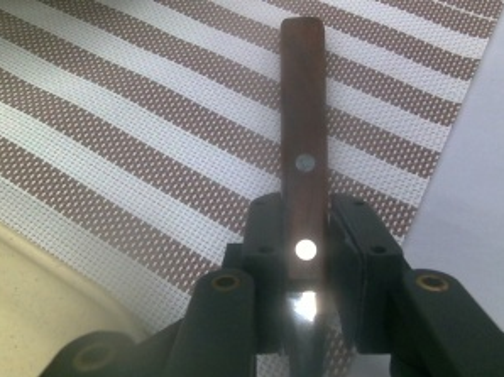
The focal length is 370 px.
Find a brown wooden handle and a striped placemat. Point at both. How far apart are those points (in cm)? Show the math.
Brown wooden handle: at (305, 190), depth ~ 9.0 cm
Striped placemat: at (98, 103), depth ~ 13.1 cm
Gap across the image ~ 7.7 cm
Depth gap = 13.1 - 9.0 = 4.1 cm
Distance = sqrt(gap across the image**2 + depth gap**2) = sqrt(7.7**2 + 4.1**2) = 8.7 cm
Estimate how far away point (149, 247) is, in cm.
11.2
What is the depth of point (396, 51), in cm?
13.7
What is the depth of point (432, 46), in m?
0.138
